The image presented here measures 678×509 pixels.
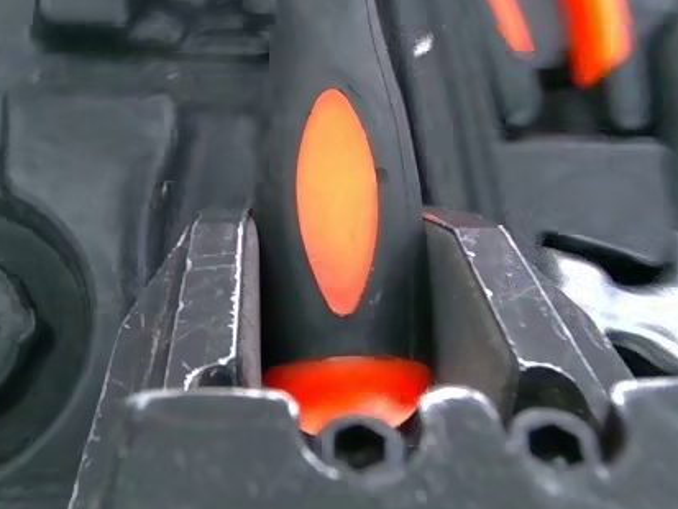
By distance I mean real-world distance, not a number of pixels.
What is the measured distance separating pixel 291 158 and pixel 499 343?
36 mm

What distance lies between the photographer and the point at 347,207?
85 millimetres

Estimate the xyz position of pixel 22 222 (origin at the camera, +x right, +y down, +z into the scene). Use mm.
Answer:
(-63, -6, 126)

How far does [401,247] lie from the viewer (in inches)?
3.43

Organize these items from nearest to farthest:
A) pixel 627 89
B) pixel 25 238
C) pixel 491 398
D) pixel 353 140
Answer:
pixel 491 398
pixel 353 140
pixel 25 238
pixel 627 89

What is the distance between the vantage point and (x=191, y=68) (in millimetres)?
151

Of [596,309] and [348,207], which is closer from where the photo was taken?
[348,207]

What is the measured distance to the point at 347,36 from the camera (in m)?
0.091

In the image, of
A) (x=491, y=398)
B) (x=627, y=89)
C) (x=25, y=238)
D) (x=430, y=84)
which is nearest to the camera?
(x=491, y=398)

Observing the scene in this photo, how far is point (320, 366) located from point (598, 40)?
143mm

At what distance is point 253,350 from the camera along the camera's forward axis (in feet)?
0.213

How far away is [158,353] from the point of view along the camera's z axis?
0.061m

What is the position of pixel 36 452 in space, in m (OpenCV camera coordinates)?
(-0.052, 0.034, 0.111)

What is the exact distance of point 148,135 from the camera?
13.5cm

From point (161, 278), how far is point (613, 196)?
5.15 inches

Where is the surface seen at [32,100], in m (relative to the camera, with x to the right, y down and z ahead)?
(-0.065, -0.033, 0.132)

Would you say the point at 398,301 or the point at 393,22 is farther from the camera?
the point at 393,22

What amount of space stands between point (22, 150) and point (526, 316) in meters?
0.106

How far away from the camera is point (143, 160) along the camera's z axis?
0.437ft

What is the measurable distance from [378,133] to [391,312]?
0.95 inches

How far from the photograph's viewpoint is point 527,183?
160 millimetres

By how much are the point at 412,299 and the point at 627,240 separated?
0.326ft

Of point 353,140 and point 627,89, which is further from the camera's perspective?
point 627,89
